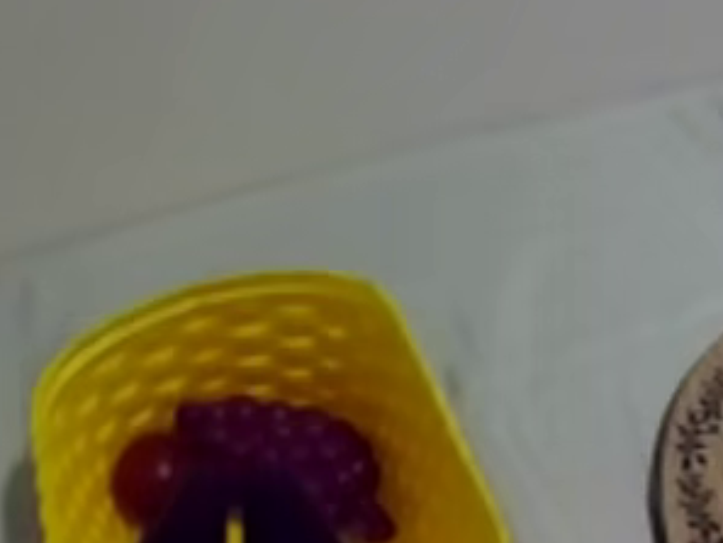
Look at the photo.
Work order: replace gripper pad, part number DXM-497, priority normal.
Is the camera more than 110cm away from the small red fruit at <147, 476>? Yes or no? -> no
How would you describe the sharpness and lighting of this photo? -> Blurry and rather dim
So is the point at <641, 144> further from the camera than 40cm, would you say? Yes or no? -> yes
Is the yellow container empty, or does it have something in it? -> It has something in it, including a bunch of purple grapes.
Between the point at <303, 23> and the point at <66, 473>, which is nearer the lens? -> When the point at <66, 473> and the point at <303, 23> are compared by distance to the camera, the closer is the point at <66, 473>.
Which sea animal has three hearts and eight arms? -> An octopus has three hearts and eight arms.
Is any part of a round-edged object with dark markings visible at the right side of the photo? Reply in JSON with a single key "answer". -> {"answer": "yes"}
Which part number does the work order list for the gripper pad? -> DXM-497
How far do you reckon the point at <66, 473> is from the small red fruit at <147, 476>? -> The distance from the point at <66, 473> to the small red fruit at <147, 476> is 5cm.
